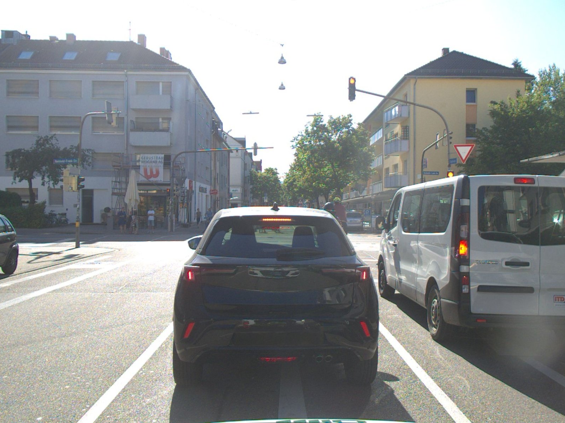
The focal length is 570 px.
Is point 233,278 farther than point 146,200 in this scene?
No

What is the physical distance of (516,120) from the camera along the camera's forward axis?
39551 millimetres

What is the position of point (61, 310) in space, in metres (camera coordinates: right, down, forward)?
(-3.41, 1.45, 8.86)

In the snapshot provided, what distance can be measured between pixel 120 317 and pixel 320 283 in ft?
15.1

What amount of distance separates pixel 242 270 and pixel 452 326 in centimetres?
336

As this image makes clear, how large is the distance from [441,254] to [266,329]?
10.8 ft

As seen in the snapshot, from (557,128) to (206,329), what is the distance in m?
42.5

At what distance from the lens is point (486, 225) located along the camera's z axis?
20.5ft

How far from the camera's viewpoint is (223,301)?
179 inches

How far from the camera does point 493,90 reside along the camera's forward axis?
46.9 meters

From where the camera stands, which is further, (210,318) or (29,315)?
(29,315)

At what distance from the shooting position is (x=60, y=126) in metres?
47.0

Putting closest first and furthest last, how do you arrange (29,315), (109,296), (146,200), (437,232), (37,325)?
(437,232), (37,325), (29,315), (109,296), (146,200)

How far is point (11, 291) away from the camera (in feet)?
35.8

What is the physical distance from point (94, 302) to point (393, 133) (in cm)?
4721

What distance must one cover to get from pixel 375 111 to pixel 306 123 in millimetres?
9337

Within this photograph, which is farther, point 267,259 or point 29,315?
point 29,315

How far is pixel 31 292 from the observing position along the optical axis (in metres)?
10.8

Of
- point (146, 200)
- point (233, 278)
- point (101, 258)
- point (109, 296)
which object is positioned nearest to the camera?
point (233, 278)

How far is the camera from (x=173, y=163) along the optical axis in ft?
153

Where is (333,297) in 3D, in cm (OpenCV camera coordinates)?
(41, 67, 463)

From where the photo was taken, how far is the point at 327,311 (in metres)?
4.63

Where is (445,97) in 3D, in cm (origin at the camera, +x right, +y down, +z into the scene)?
(1349, -899, 4696)
